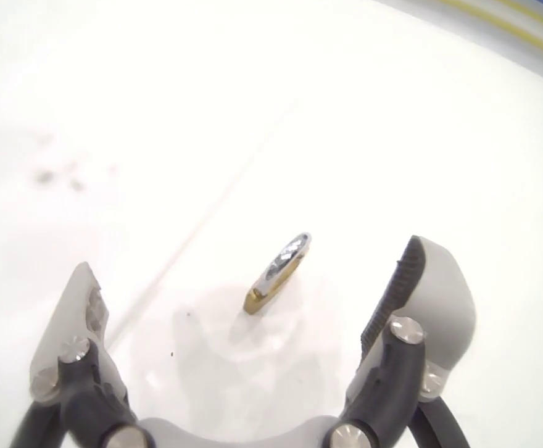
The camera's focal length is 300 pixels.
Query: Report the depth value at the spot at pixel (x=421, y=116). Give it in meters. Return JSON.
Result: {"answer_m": 0.282}
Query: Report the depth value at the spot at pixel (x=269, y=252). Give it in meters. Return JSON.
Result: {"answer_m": 0.207}
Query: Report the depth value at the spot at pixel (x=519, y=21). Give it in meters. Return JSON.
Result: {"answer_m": 1.552}
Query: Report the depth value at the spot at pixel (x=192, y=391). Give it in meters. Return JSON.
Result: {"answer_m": 0.162}
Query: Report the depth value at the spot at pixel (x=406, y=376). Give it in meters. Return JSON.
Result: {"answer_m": 0.072}
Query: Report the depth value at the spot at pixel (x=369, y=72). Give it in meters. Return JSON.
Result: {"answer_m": 0.298}
